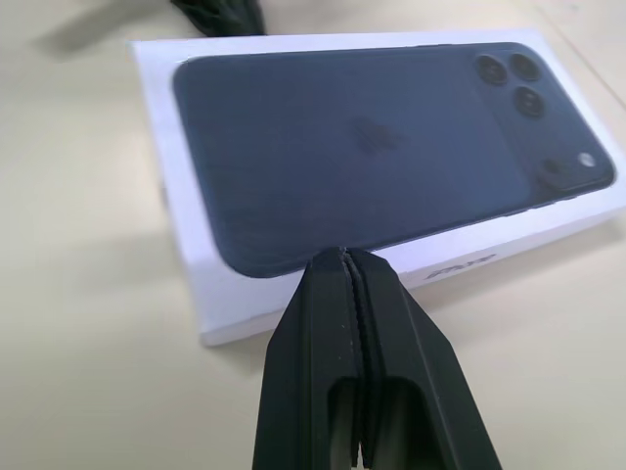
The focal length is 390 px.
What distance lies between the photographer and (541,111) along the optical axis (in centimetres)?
15.0

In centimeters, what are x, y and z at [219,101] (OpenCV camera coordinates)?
(-2.6, -3.9, 11.3)

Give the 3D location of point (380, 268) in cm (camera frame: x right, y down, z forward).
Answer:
(1.5, 0.7, 8.1)

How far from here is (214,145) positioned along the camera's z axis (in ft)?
0.350

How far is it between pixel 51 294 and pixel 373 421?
0.102 m

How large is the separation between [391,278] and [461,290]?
6.9cm

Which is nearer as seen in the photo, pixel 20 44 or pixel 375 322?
pixel 375 322

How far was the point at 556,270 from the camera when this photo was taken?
0.472 ft

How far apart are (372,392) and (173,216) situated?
0.065 metres

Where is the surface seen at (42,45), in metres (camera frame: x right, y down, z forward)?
(-0.104, -0.074, 0.150)

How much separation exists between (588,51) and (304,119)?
0.697 ft

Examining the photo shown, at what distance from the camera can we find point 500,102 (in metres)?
0.142

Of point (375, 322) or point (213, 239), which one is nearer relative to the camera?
point (375, 322)

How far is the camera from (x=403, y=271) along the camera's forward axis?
0.347 feet

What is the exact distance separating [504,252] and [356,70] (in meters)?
0.080

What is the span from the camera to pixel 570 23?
9.34 inches

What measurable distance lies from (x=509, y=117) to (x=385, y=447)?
0.128m

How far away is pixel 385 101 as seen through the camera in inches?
5.01

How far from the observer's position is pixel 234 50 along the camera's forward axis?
0.122m

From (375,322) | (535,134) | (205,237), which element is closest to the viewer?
(375,322)

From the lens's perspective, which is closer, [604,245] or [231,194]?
[231,194]

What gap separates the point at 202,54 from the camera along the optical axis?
0.387 ft

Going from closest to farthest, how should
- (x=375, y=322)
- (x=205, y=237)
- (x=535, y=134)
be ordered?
(x=375, y=322) → (x=205, y=237) → (x=535, y=134)
